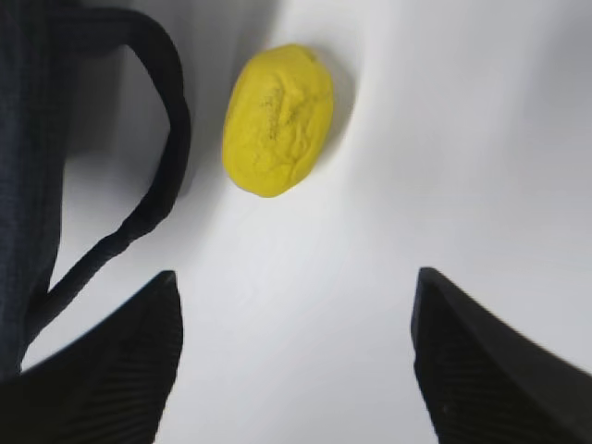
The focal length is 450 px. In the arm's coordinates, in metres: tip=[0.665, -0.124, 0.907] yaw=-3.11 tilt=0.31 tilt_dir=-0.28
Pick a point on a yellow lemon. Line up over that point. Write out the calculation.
Yellow lemon: pixel (277, 120)
Where the gripper would land: (355, 183)
Gap right in the image: about -0.028 m
Gap up in the image: about 0.036 m
Image right, in the arm's axes = (cos(yaw), sin(yaw)) = (cos(-3.11), sin(-3.11)) = (-1.000, -0.032)
Image up, in the arm's axes = (-sin(yaw), cos(yaw)) = (0.032, -1.000)
Move = gap right * image right + gap up * image up = -0.028 * (-1.000, -0.032) + 0.036 * (0.032, -1.000) = (0.029, -0.035) m
Goal = tip + move = (0.665, -0.124) + (0.029, -0.035) = (0.694, -0.159) m
Distance to move = sqrt(0.029^2 + (-0.035)^2) = 0.045 m
Lined up already (within 0.02 m)? 0.045 >= 0.02, so no
